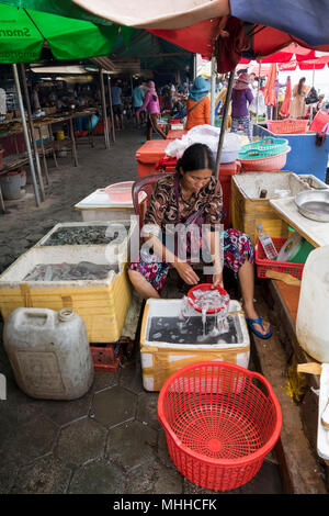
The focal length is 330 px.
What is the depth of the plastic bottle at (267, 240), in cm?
301.8
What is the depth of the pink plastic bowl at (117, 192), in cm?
364.8
